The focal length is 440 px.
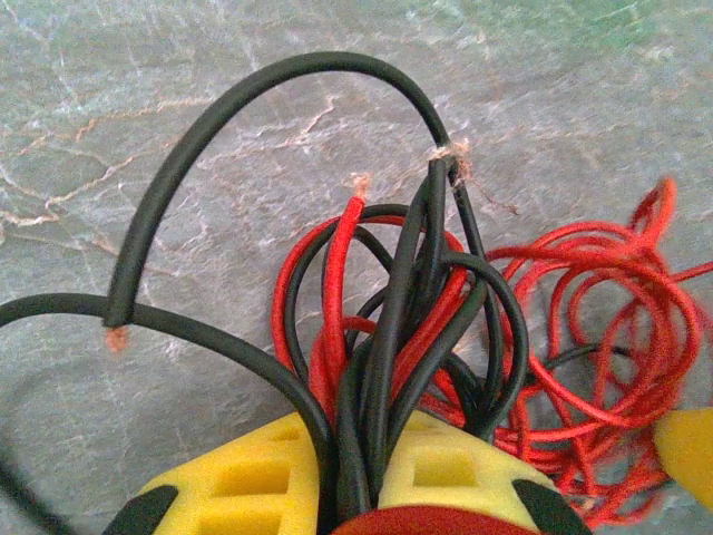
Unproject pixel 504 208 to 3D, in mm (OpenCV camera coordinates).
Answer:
(59, -23, 170)

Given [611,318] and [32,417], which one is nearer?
[32,417]

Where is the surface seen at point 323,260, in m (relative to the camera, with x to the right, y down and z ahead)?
(-0.009, -0.003, 0.138)

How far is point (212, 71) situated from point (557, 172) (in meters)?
0.143

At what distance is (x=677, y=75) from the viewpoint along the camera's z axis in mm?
244

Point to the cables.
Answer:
(392,301)

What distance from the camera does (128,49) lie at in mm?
137

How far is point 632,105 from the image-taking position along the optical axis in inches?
8.69

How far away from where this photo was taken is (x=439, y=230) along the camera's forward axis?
86 millimetres

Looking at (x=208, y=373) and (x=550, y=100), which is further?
(x=550, y=100)

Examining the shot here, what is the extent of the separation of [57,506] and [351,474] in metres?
0.078

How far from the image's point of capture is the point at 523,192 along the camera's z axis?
17.6cm

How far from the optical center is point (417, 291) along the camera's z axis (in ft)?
0.285

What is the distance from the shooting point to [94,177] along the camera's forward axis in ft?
0.399

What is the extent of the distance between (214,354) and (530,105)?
6.65 inches

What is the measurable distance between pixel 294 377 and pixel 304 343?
0.057 meters

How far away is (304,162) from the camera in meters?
0.146
